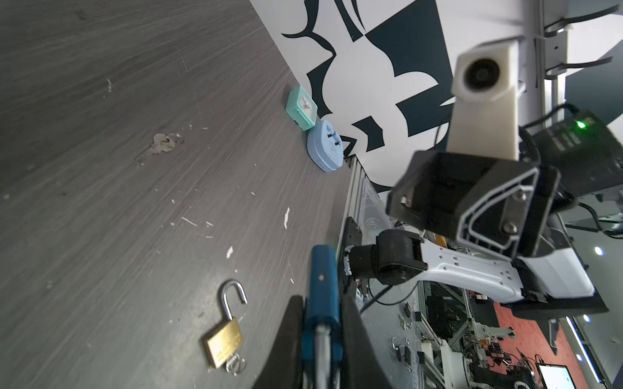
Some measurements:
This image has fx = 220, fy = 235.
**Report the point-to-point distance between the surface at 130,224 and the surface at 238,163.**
Roughly 0.138 m in a straight line.

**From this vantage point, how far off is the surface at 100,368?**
Depth: 0.155 m.

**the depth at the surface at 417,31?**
Somewhere near 0.440 m.

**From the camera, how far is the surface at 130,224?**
0.187 m or so.

